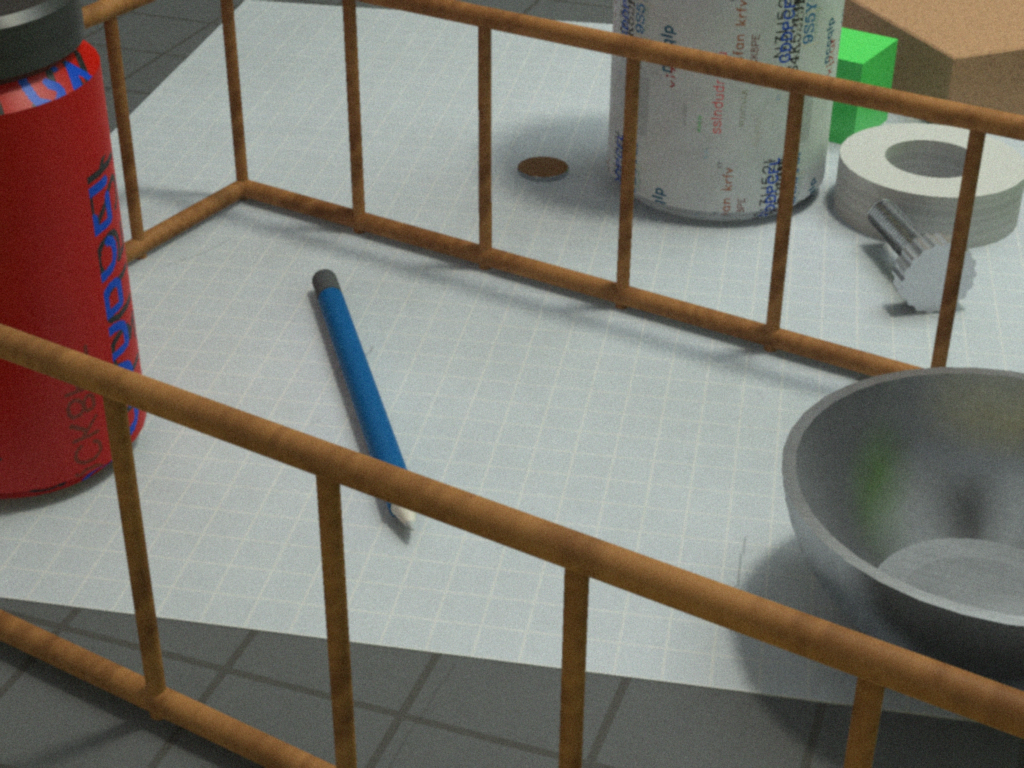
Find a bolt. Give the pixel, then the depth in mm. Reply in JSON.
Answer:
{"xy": [918, 258], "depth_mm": 485}

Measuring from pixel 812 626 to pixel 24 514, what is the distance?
236mm

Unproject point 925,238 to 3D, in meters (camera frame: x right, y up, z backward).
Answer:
(0.125, 0.044, -0.489)

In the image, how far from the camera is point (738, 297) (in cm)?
50.4

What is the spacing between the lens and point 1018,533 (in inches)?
15.34

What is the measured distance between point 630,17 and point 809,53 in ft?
0.194

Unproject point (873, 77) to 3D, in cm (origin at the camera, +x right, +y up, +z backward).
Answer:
(13.5, 11.4, -60.1)

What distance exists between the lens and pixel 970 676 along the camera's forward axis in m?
0.228

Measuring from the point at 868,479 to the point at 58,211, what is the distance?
0.202 metres

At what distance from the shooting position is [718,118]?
0.525 m

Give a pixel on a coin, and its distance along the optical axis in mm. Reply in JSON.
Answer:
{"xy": [543, 169], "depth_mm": 581}

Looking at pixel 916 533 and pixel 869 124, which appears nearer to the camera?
pixel 916 533

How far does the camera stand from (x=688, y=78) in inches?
20.51

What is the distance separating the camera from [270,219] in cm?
54.9

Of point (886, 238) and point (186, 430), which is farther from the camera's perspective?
point (886, 238)

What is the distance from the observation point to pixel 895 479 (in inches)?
15.47

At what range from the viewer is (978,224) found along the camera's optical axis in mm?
530

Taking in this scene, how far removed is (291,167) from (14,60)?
0.768ft

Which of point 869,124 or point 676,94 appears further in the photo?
point 869,124
